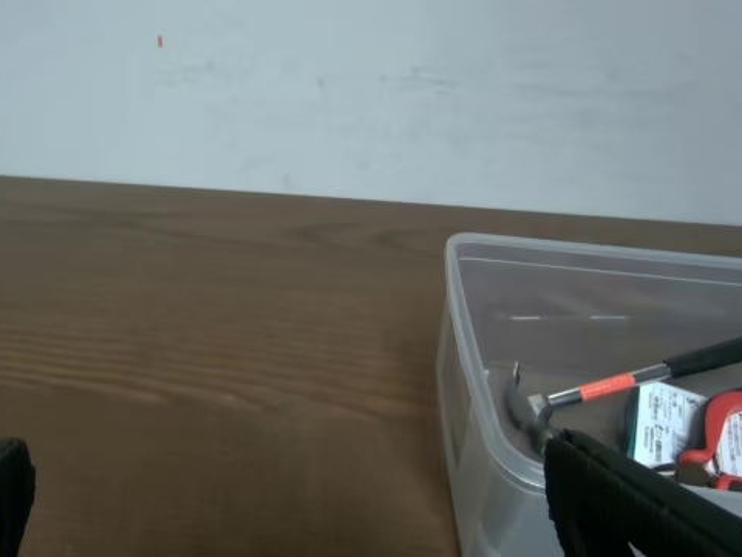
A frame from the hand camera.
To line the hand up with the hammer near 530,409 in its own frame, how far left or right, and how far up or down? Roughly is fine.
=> right: 14cm, then down: 14cm
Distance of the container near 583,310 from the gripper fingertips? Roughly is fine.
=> 31cm
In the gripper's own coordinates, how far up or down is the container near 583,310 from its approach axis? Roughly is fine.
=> down: 10cm
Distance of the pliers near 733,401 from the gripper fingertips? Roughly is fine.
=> 32cm
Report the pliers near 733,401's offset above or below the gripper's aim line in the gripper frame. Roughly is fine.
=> down: 12cm
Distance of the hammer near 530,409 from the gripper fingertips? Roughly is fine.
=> 27cm
